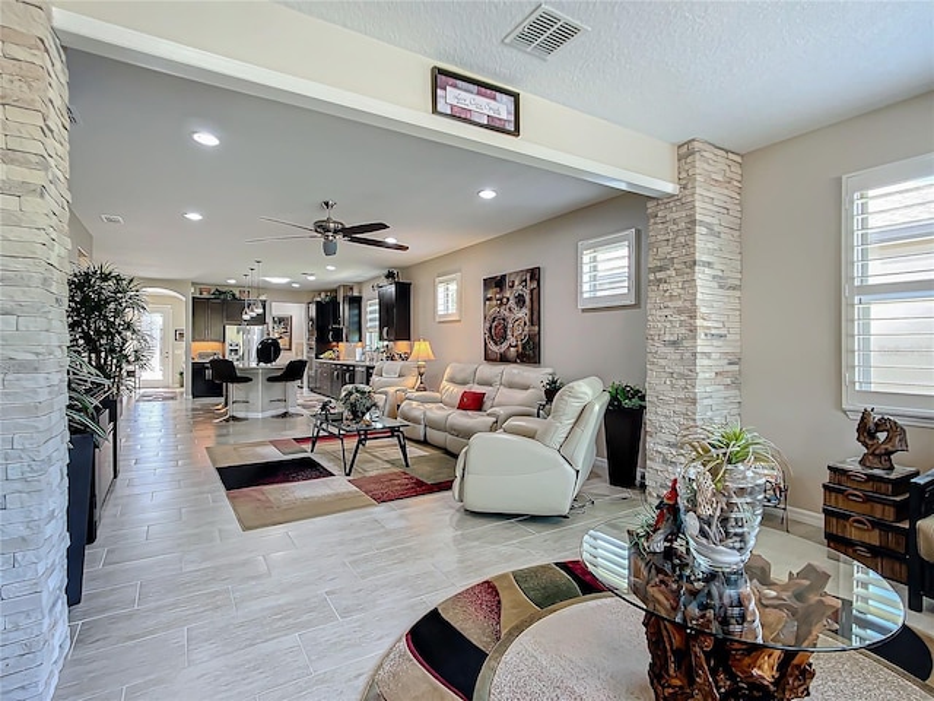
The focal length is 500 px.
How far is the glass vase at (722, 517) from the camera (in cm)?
166.5
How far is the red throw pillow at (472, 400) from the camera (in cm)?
639.5
